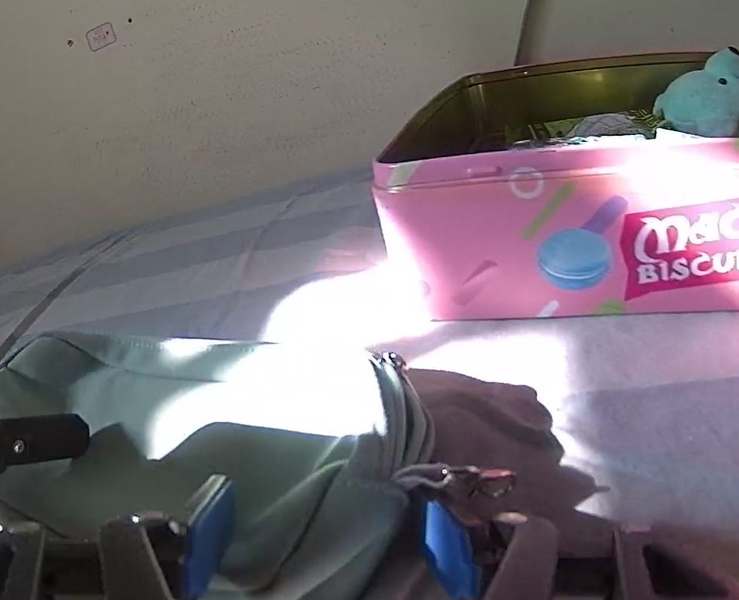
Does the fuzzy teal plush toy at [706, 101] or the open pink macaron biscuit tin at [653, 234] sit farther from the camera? The fuzzy teal plush toy.
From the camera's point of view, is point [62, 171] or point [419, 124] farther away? Point [62, 171].
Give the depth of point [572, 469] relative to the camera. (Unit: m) Approx. 0.158 metres.
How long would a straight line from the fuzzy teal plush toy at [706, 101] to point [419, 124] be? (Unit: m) Approx. 0.204 metres.
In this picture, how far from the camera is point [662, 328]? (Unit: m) Approx. 0.201 metres.
